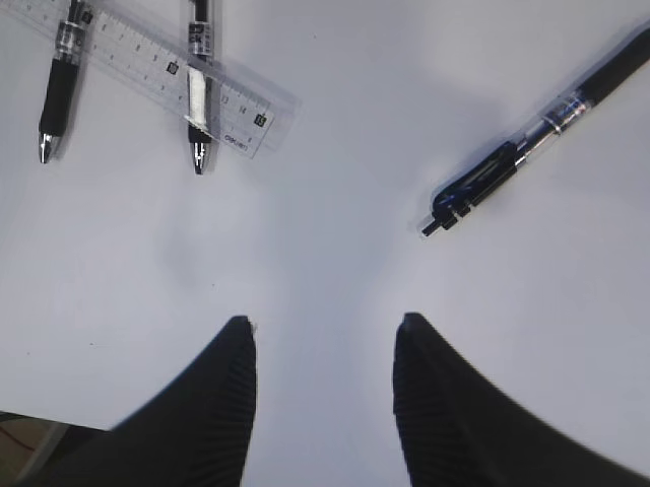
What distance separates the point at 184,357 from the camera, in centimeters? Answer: 27.4
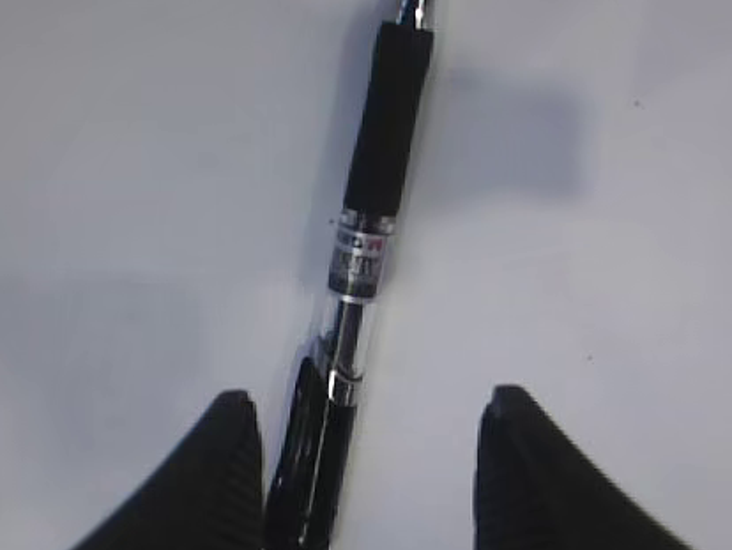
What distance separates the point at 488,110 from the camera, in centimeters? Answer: 17.8
